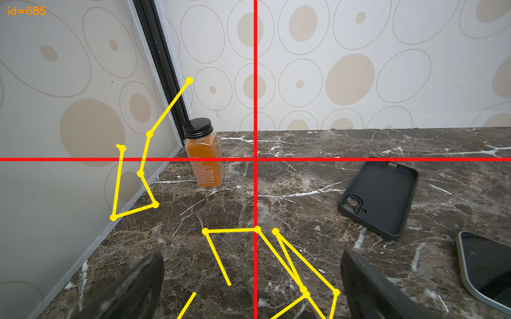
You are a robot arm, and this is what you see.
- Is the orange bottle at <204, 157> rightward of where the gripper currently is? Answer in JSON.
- {"result": false}
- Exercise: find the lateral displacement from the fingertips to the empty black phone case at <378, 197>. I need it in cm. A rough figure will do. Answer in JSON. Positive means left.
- {"left_cm": -18}
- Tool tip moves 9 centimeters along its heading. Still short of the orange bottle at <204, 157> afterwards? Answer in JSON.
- {"result": true}
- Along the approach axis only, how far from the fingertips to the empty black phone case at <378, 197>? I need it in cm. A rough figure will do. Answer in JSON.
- {"result_cm": 14}
